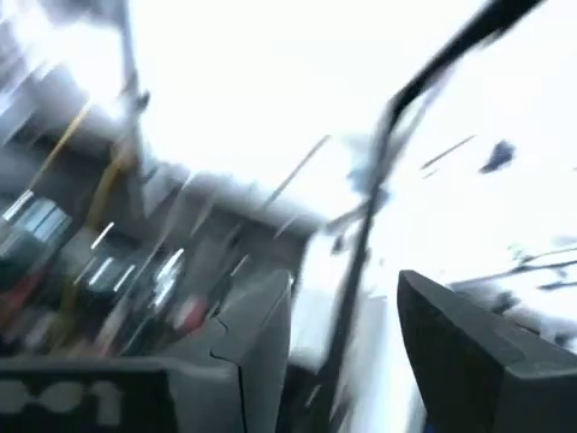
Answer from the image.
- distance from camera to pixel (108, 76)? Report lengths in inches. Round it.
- 122 in.
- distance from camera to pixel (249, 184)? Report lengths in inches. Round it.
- 128 in.
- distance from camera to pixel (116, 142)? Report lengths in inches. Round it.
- 148 in.
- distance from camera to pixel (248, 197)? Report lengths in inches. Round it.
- 139 in.
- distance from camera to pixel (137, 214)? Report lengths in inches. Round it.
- 149 in.
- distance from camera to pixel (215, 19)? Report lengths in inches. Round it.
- 65 in.
